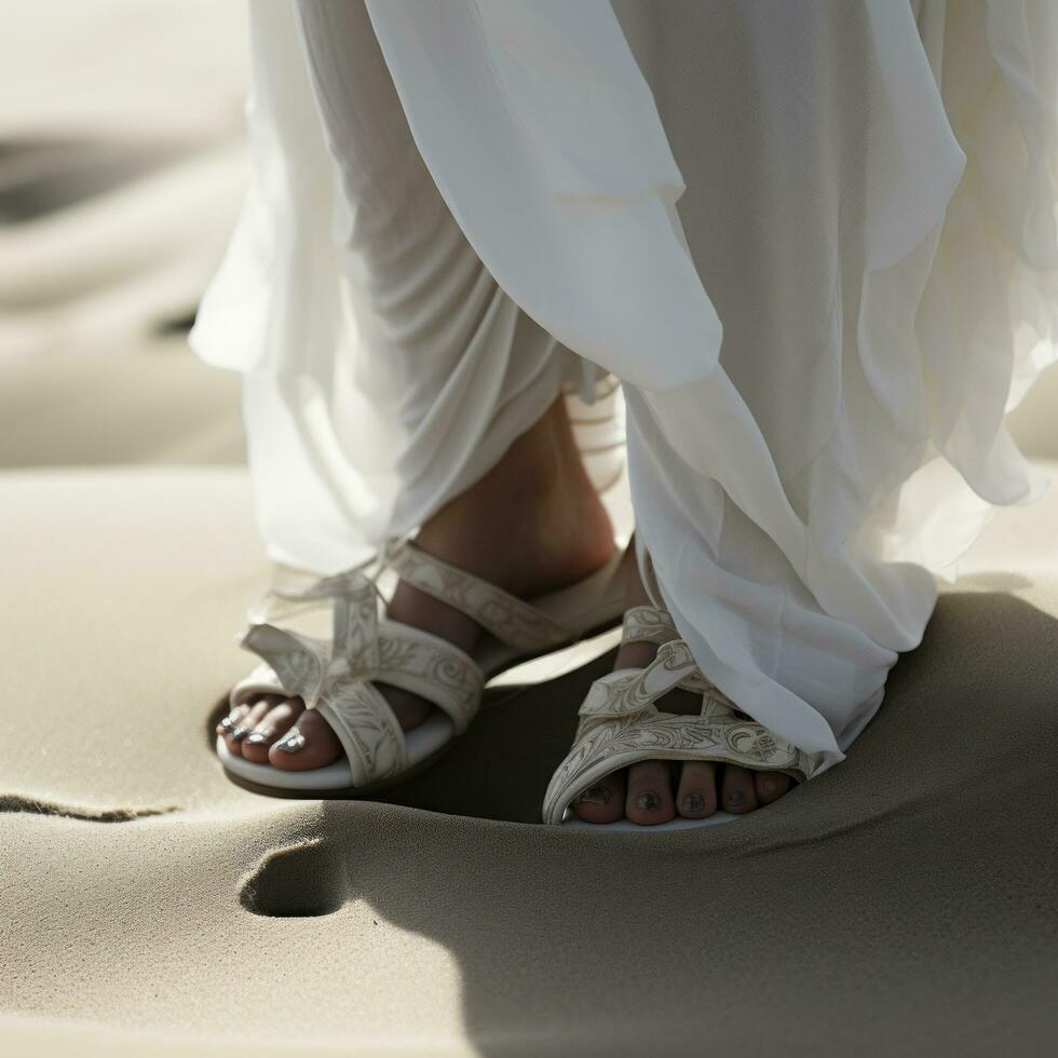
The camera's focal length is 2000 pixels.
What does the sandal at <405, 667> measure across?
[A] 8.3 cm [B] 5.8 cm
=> A
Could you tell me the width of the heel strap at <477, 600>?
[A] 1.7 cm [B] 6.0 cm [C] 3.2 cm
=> A
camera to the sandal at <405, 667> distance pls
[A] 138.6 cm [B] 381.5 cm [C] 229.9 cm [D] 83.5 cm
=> D
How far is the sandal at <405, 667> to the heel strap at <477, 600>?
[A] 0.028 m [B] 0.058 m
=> B
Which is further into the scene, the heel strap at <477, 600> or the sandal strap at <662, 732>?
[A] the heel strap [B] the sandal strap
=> A
